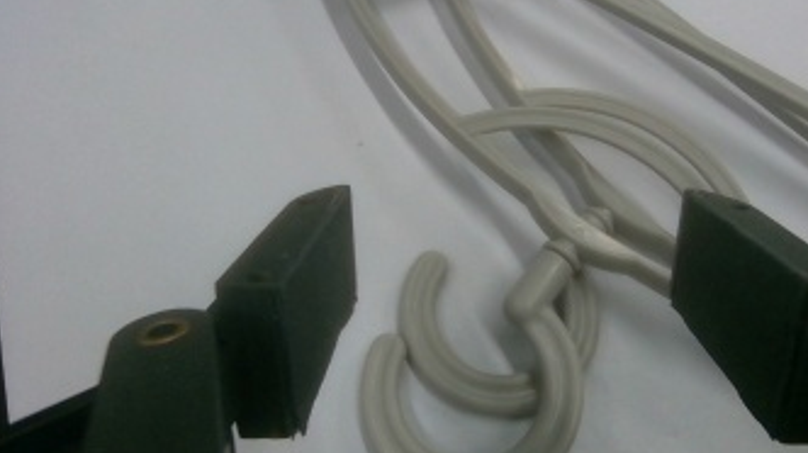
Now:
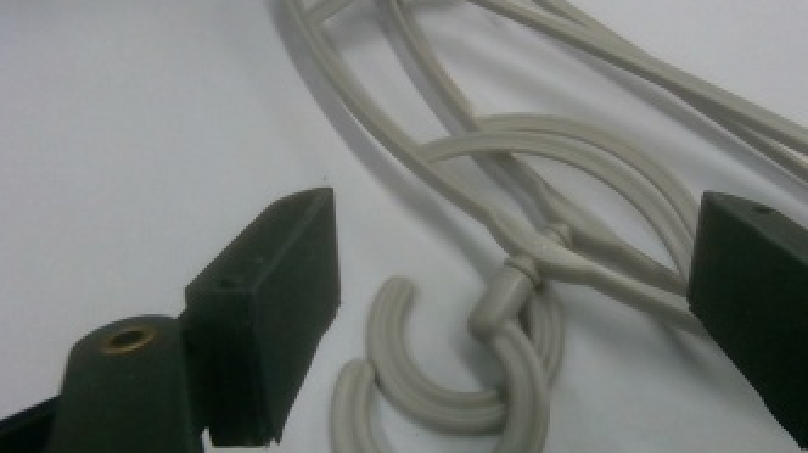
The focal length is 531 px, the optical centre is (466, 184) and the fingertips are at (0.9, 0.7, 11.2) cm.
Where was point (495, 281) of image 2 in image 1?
[533, 264]
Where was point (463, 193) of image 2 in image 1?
[504, 170]
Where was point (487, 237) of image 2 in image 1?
[527, 217]
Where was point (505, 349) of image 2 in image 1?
[539, 334]
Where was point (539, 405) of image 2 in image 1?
[572, 394]
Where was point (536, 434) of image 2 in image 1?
[568, 423]
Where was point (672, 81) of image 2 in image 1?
[717, 59]
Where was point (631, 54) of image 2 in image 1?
[679, 29]
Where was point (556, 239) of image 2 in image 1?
[596, 225]
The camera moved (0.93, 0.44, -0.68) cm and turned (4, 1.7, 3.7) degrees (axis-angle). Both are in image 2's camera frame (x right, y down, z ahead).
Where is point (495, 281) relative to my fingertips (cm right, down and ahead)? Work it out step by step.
Match in image 1: (533, 264)
Lens distortion: small
With the camera's turn undone = (533, 264) rotated by (-4, -1.7, -3.7) degrees = (524, 298)
Disparity in x = 524 - 495 = 29 px
Pixels from centre = 524 - 466 = 58 px
Depth = (focal length × move right - pixels from centre × move ahead) / disparity = (531 × 0.93 - 58 × (-0.68)) / 29 = (493.83 - (-39.44)) / 29 = 533.27 / 29 = 18.4 cm
Right of the camera = (x - centre x) × depth / focal length = (495 - 466) × 18.4 / 531 = 1.0 cm
Down from the camera = (y - centre y) × depth / focal length = (281 - 184) × 18.4 / 531 = 3.4 cm
Offset = (right, down, depth) - fingertips = (1.0, 3.4, 18.4) - (0.9, 0.7, 11.2) = (0.1, 2.7, 7.2) cm
Between the fingers? no
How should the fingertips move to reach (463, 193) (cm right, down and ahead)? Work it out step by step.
Match in image 1: (504, 170)
Lens distortion: small
With the camera's turn undone = (504, 170) rotated by (-4, -1.7, -3.7) degrees = (488, 205)
Disparity in x = 488 - 463 = 25 px
Pixels from centre = 488 - 466 = 22 px
Depth = (focal length × move right - pixels from centre × move ahead) / disparity = (531 × 0.93 - 22 × (-0.68)) / 25 = (493.83 - (-14.96)) / 25 = 508.79 / 25 = 20.4 cm
Right of the camera = (x - centre x) × depth / focal length = (463 - 466) × 20.4 / 531 = -0.1 cm
Down from the camera = (y - centre y) × depth / focal length = (193 - 184) × 20.4 / 531 = 0.3 cm
Offset = (right, down, depth) - fingertips = (-0.1, 0.3, 20.4) - (0.9, 0.7, 11.2) = (-1.0, -0.4, 9.2) cm
Between the fingers? no
